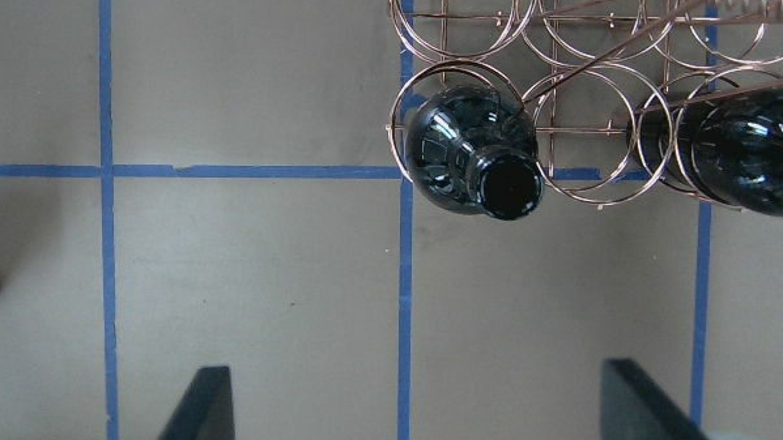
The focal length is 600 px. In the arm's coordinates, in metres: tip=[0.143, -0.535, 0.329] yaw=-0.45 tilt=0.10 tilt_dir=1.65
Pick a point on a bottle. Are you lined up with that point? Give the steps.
Bottle: at (471, 139)
Spot straight below the gripper: (405, 222)
Error right in the picture: about 0.031 m
Error up in the picture: about 0.064 m
Picture right, in the arm's axes = (cos(yaw), sin(yaw)) = (cos(-0.45), sin(-0.45)) = (0.900, -0.435)
Picture up, in the arm's axes = (-sin(yaw), cos(yaw)) = (0.435, 0.900)
Move = error right * picture right + error up * picture up = 0.031 * (0.900, -0.435) + 0.064 * (0.435, 0.900) = (0.056, 0.044) m
New position = tip + move = (0.143, -0.535) + (0.056, 0.044) = (0.199, -0.491) m
Length of the move = sqrt(0.056^2 + 0.044^2) = 0.071 m
Lined up (within 0.02 m)? 0.071 >= 0.02, so no
